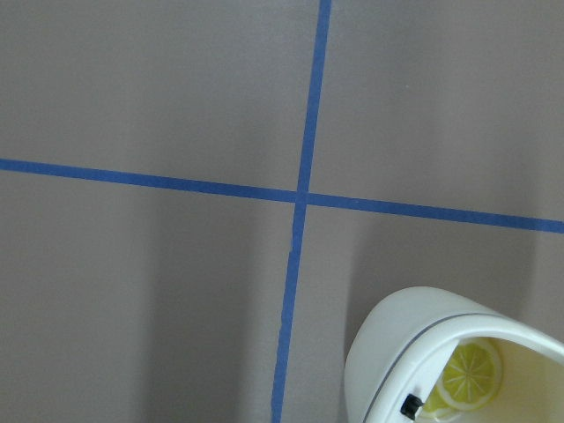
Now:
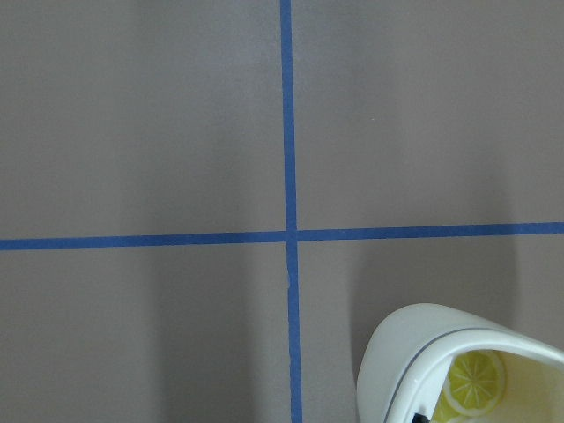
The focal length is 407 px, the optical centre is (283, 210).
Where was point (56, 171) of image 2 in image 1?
[67, 95]
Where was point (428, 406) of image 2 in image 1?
[423, 389]
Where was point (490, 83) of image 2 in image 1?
[540, 64]
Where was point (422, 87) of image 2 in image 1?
[466, 59]
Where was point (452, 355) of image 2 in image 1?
[457, 339]
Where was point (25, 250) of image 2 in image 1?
[25, 173]
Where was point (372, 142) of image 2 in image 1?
[402, 110]
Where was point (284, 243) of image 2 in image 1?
[292, 204]
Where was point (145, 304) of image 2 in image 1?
[141, 246]
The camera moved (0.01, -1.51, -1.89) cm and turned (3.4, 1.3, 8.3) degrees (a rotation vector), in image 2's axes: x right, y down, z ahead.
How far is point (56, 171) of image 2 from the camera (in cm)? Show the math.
Match in image 1: (67, 95)
Lens distortion: small
With the camera's turn undone = (67, 95) rotated by (-3.4, -1.3, -8.3) degrees = (45, 152)
Parallax in y = 152 - 171 = -19 px
Pixels from centre = 152 - 210 = -58 px
Depth = (focal length * move down - pixels from centre * move ahead) / parallax = (407 * (-1.51) - (-58) * (-1.89)) / (-19) = (-614.57 - 109.62) / (-19) = -724.19 / (-19) = 38.1 cm
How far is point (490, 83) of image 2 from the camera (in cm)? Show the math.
Match in image 1: (540, 64)
Lens distortion: small
With the camera's turn undone = (540, 64) rotated by (-3.4, -1.3, -8.3) degrees = (501, 59)
Parallax in y = 59 - 83 = -24 px
Pixels from centre = 59 - 210 = -151 px
Depth = (focal length * move down - pixels from centre * move ahead) / parallax = (407 * (-1.51) - (-151) * (-1.89)) / (-24) = (-614.57 - 285.39) / (-24) = -899.96 / (-24) = 37.5 cm
